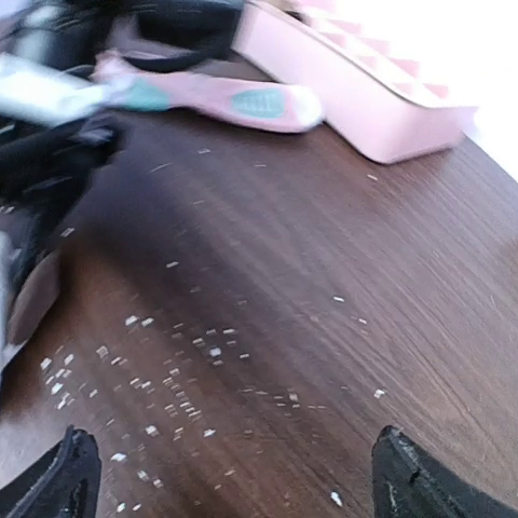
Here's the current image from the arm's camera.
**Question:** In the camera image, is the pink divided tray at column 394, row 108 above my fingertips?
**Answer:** yes

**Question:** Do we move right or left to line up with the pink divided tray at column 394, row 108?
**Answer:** right

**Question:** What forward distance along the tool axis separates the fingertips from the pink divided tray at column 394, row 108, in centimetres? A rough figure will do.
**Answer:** around 25 cm

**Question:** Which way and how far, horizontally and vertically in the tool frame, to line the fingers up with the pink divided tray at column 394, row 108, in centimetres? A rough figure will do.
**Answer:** right: 14 cm, up: 9 cm

